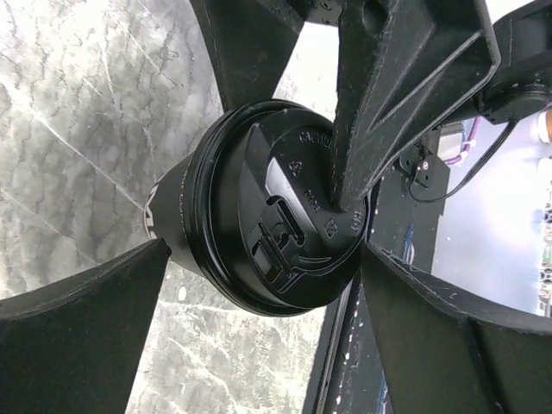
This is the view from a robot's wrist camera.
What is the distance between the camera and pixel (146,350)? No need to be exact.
21 centimeters
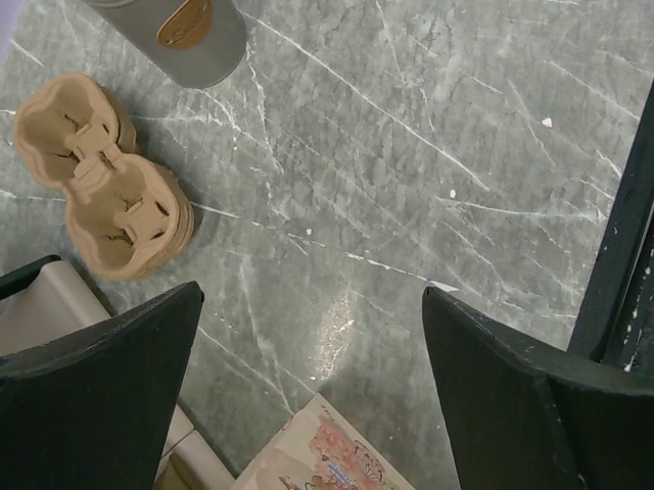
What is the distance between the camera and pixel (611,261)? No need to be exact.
35 centimeters
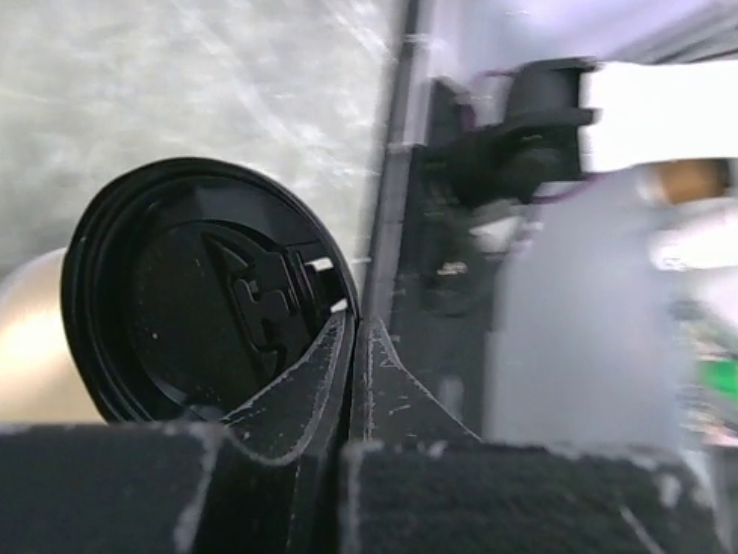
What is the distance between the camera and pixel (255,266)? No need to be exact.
17 centimeters
